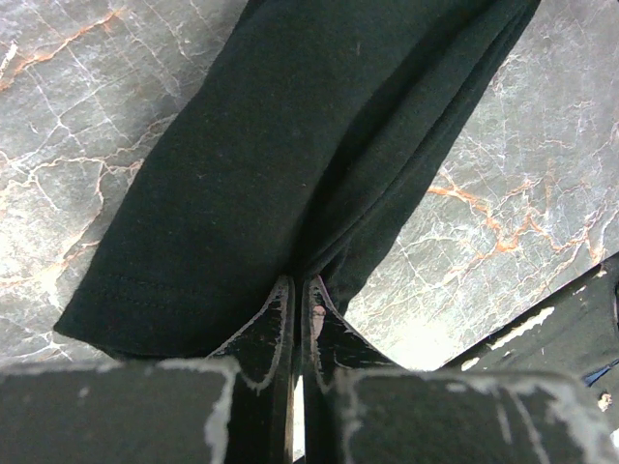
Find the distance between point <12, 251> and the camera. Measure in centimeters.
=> About 11.7 cm
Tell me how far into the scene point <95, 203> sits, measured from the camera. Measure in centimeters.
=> About 12.4 cm
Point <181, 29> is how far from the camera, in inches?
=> About 5.0 in
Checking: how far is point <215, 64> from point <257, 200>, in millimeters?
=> About 45 mm
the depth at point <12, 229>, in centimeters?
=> About 11.6 cm
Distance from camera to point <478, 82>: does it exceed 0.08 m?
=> Yes
